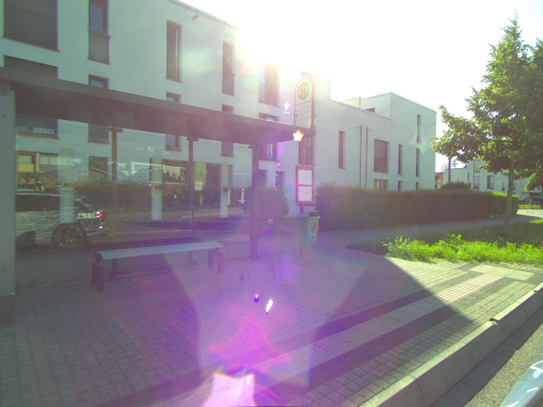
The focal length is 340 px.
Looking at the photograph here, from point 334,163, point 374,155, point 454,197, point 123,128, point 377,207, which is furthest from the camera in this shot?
point 374,155

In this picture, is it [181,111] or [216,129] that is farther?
[216,129]

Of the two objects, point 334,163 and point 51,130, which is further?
point 334,163

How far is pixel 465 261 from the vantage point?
713 cm

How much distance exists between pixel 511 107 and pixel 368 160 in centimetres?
1316

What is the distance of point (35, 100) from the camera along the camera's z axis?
12.4 ft

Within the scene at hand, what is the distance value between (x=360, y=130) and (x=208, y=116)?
20368 mm

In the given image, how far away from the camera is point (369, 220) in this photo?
13.6 metres

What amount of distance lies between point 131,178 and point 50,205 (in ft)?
21.1

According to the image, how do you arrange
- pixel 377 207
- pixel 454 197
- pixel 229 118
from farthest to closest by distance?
1. pixel 454 197
2. pixel 377 207
3. pixel 229 118

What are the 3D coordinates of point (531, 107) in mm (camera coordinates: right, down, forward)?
(7841, -2775, 10132)

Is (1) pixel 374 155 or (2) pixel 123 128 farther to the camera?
(1) pixel 374 155

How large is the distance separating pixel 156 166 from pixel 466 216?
20718 mm

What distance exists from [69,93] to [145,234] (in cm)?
498

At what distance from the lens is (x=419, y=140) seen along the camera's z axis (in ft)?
95.1

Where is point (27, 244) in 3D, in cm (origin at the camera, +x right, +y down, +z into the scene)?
(-482, 78, 667)

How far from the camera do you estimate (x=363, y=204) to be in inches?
523

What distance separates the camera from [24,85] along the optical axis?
3302 mm

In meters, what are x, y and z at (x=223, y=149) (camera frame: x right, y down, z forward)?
(-2.28, -2.45, 15.90)

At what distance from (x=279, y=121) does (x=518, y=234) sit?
10.8 meters

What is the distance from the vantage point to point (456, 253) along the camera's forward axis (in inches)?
321

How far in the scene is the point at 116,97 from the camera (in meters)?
3.59

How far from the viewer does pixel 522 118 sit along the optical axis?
10.3 meters
